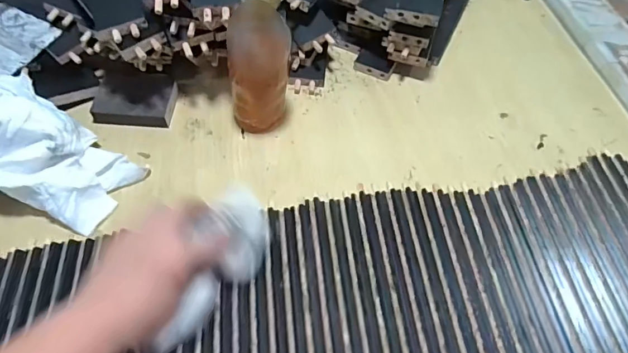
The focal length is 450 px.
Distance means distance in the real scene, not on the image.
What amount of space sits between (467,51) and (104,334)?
2.053ft

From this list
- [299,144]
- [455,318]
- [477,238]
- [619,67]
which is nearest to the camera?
[455,318]

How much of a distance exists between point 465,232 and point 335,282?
5.86 inches

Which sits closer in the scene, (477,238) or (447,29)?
(477,238)

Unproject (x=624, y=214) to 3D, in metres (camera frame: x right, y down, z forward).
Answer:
(0.335, 0.041, 0.488)

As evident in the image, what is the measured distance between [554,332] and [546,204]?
0.461ft

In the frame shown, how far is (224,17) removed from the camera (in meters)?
0.50

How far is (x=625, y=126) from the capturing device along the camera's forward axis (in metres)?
0.62

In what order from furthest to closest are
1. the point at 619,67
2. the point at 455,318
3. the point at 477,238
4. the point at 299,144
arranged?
the point at 619,67, the point at 299,144, the point at 477,238, the point at 455,318

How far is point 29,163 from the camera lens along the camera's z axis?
1.640ft

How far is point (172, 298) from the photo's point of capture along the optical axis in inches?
14.41

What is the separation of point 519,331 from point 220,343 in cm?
27.5

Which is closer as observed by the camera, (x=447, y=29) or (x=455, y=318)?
(x=455, y=318)

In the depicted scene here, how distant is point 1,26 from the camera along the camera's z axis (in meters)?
0.57

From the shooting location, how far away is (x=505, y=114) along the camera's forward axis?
0.63 meters

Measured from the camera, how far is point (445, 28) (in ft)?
2.36

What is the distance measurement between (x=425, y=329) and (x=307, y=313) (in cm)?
11.0

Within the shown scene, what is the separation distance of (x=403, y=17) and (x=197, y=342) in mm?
447

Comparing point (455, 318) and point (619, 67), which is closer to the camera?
point (455, 318)

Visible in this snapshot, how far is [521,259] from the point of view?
1.510 feet

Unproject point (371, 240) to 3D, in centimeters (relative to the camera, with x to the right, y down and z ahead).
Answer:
(5.9, 6.5, 46.1)

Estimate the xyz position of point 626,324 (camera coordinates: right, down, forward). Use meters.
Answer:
(0.290, 0.137, 0.423)

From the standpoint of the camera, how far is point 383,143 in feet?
1.95
